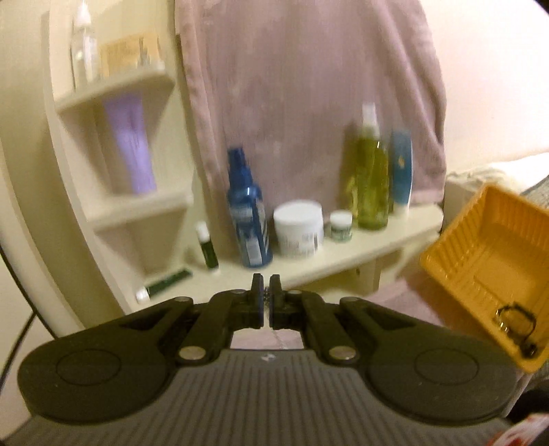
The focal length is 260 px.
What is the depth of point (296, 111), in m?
0.305
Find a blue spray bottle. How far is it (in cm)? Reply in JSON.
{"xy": [244, 197], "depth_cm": 28.8}
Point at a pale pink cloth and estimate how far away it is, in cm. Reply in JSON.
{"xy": [281, 76], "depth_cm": 28.3}
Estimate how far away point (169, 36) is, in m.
0.236
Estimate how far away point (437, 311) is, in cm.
29.7
